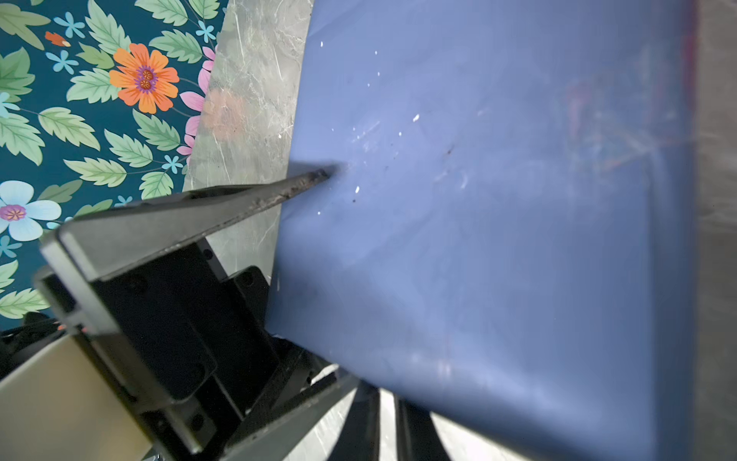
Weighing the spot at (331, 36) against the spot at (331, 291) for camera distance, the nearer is the spot at (331, 291).
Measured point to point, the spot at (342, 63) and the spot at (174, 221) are 9 cm apart.
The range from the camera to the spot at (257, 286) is 15 cm.
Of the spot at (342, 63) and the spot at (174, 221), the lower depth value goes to the spot at (174, 221).
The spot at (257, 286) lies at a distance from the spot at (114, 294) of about 6 cm.
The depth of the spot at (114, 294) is 9 cm.
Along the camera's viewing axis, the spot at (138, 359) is 9 cm out.
